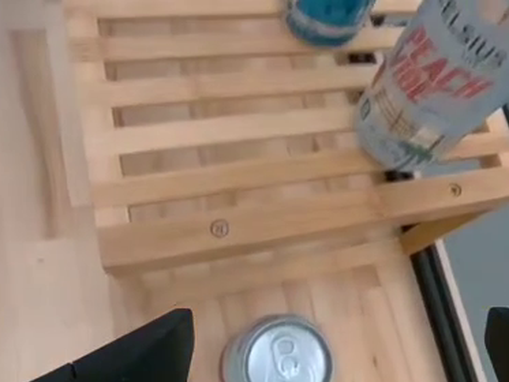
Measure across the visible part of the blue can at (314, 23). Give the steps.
Physical size ≈ 4.4 cm
Opposite edges: (288, 23), (363, 23)
Size in the image = 363 - 288 = 75 px
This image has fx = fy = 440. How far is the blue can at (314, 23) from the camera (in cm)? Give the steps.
Distance from the camera = focal length · physical size / size in the image = 440 · 4.4 / 75 = 25.8 cm
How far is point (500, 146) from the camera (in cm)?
28.3
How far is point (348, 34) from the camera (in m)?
0.260
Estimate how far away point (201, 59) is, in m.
0.250
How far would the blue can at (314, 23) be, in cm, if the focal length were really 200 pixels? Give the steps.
Distance from the camera = focal length · physical size / size in the image = 200 · 4.4 / 75 = 11.7 cm
